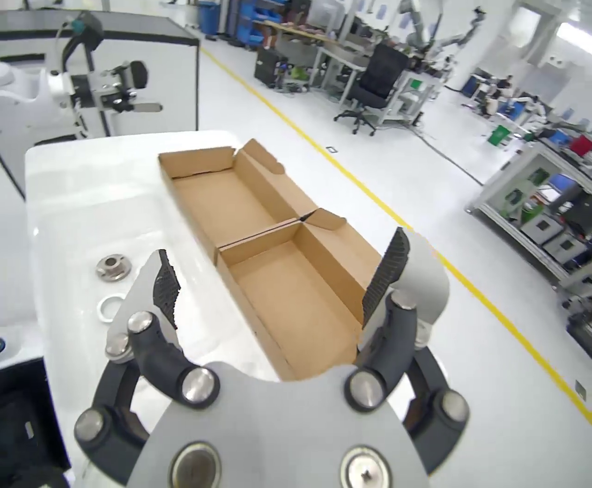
[INFO] pixel (231, 38) ↔ pixel (502, 300) distance (cm): 619
[INFO] Distance (pixel (348, 304), pixel (310, 158)) (cm): 207
[INFO] camera range gap pixel (317, 201) over pixel (348, 304) (cm): 141
[INFO] lens-to-pixel (310, 158) distance (cm): 231
[INFO] more remote of pixel (231, 38) and pixel (502, 300): pixel (231, 38)
[INFO] depth reading for pixel (173, 206) (cm): 54
